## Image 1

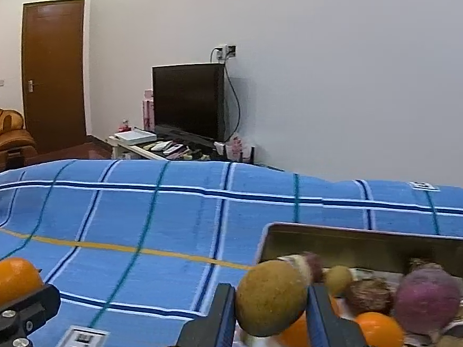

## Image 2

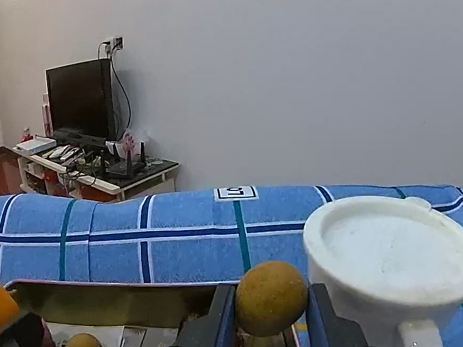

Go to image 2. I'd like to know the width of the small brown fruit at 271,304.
0.026 m
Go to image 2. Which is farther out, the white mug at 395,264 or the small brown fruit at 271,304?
The white mug
